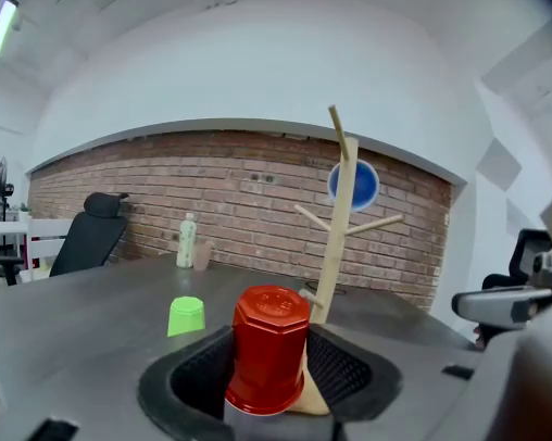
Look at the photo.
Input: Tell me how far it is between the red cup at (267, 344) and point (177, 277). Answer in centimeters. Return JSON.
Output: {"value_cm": 54.0}
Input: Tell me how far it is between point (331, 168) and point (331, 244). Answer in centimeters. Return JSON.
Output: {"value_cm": 68.0}
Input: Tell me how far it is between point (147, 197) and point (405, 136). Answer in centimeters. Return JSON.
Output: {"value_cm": 141.2}
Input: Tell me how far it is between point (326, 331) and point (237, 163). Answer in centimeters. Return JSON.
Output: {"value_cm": 84.1}
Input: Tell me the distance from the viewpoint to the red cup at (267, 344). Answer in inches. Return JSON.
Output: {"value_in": 2.8}
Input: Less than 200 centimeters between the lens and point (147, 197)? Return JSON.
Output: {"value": true}
